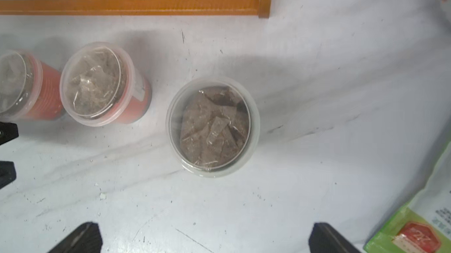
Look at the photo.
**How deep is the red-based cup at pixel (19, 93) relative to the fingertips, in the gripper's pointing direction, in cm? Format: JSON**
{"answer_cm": 15.8}

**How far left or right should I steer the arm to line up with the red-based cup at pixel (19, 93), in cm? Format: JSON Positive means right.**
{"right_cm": -20.3}

